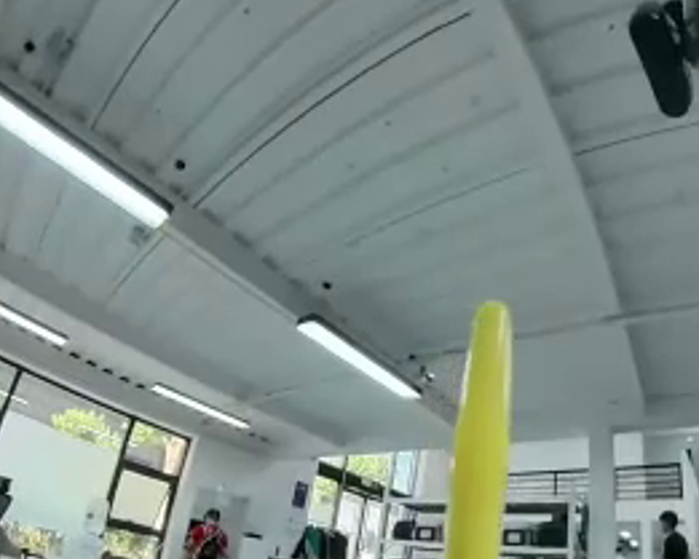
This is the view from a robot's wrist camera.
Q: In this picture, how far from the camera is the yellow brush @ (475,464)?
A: I'd estimate 0.1 metres.
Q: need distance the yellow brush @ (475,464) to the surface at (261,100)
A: Estimated: 2.1 metres.
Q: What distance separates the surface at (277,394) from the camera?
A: About 4.4 metres from the camera.
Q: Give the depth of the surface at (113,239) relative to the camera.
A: Maybe 2.9 metres.
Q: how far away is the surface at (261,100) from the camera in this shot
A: Depth: 1.9 metres.
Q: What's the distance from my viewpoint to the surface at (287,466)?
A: The depth is 5.2 metres.
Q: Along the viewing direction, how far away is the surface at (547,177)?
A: The surface at (547,177) sits about 1.8 metres away.
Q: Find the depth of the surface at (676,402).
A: The surface at (676,402) sits about 2.7 metres away.
